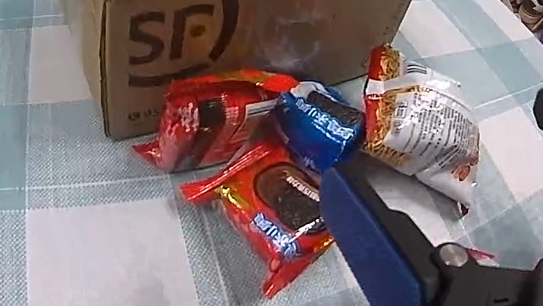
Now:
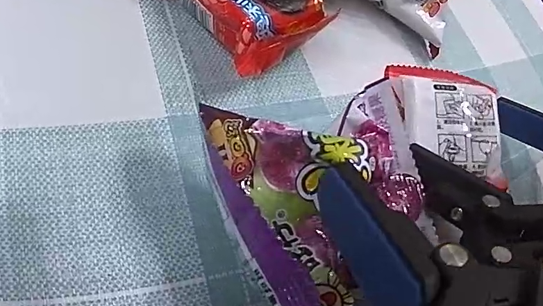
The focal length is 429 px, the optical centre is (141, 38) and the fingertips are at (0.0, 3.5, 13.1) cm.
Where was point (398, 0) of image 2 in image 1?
[429, 172]
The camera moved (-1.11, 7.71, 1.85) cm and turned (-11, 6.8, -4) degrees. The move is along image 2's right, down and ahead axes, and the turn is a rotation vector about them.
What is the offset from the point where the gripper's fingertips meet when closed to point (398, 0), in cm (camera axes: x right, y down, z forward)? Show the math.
Match in image 1: (429, 172)
Lens distortion: too large to triangulate
Depth ~ 23.7 cm
Right of the camera ~ 16.4 cm
Down from the camera ~ -2.4 cm
From the fingertips = (right, down, depth) - fingertips = (16.4, -2.4, 23.7) - (0.0, 3.5, 13.1) = (16.4, -5.9, 10.6) cm
Would closing now pinch that exact spot? no
